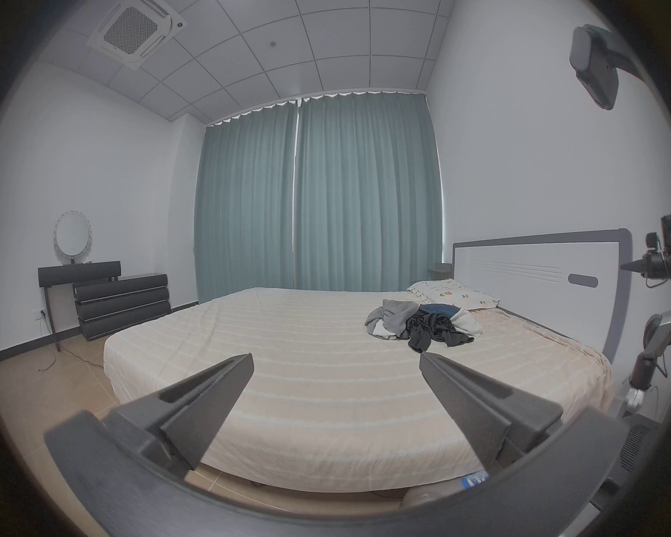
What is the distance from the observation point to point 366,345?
25.93 inches

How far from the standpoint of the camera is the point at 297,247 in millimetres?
2058

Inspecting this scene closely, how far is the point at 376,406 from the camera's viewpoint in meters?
0.35

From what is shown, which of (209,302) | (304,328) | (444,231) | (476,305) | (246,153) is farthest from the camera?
(246,153)

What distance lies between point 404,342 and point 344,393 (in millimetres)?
357

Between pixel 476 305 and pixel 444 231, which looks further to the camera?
pixel 444 231

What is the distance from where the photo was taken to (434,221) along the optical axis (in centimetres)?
184.1

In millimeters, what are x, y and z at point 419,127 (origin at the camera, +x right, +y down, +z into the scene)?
(1036, -1719, 1736)

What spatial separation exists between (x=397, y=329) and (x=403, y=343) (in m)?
0.06

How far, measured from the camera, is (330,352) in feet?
1.99

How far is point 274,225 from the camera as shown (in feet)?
6.80

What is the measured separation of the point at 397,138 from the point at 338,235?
1.38 m

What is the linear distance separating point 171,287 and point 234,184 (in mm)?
1635

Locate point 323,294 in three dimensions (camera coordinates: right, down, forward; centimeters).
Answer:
(-9.9, 22.9, 158.8)

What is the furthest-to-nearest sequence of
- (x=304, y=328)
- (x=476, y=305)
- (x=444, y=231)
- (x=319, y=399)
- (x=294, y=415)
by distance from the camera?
1. (x=444, y=231)
2. (x=476, y=305)
3. (x=304, y=328)
4. (x=319, y=399)
5. (x=294, y=415)

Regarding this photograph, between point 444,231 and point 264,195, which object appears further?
point 264,195

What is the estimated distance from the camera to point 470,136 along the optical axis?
41.62 inches

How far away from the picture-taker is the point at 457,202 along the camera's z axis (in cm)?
145.0

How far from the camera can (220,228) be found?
218.3 cm

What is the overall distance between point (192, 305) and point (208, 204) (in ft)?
4.90

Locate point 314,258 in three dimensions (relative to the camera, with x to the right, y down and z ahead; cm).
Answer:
(-23.9, -11.5, 204.2)

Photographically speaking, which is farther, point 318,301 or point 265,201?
point 265,201

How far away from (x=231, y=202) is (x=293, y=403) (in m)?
2.49
